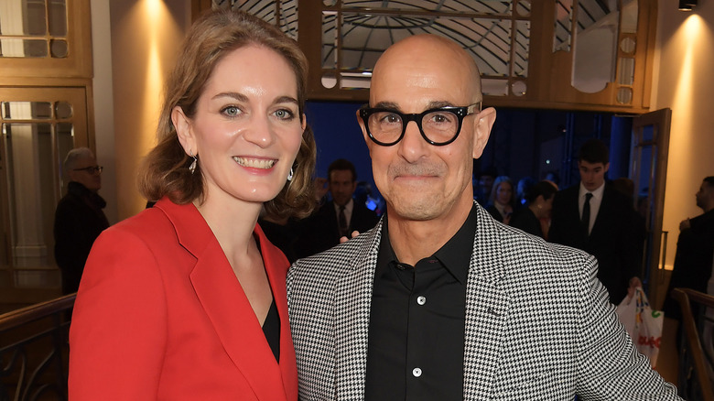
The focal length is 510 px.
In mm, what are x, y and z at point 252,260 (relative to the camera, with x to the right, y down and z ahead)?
(-301, 172, 1476)

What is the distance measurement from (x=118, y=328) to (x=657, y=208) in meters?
5.38

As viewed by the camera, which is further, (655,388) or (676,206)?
(676,206)

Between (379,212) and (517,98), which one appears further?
(379,212)

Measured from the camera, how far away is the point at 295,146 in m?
1.40

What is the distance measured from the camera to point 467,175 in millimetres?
1268

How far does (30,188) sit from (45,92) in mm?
871

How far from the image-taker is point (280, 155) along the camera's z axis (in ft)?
4.42

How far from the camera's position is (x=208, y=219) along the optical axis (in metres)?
1.36

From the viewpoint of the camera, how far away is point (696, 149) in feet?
16.2

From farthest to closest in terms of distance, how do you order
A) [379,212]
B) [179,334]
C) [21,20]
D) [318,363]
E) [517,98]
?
1. [379,212]
2. [517,98]
3. [21,20]
4. [318,363]
5. [179,334]

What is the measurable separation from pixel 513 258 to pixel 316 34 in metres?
4.46

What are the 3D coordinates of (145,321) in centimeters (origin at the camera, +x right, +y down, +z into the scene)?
(-43, 25, 104)

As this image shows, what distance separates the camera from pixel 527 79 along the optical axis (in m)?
5.39

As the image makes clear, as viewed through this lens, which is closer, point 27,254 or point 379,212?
point 27,254

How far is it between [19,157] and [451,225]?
4616mm

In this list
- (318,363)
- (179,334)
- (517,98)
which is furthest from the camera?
(517,98)

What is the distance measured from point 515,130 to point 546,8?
25.3ft

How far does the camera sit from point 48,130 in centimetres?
450

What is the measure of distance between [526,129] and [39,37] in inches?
430

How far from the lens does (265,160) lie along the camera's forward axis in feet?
4.31

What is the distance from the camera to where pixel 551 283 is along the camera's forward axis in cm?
118

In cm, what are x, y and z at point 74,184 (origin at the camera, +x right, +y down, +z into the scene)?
(-199, -11, 362)
